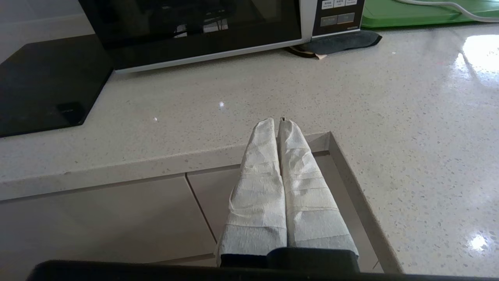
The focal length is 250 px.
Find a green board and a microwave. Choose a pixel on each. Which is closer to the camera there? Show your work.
Green board: pixel (387, 13), depth ≈ 56.1 cm
Microwave: pixel (156, 33), depth ≈ 43.9 cm
Depths: 43.9 < 56.1
Closer to the camera: microwave
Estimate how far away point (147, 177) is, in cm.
36.1
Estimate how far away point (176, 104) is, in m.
0.439
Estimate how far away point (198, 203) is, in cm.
42.9
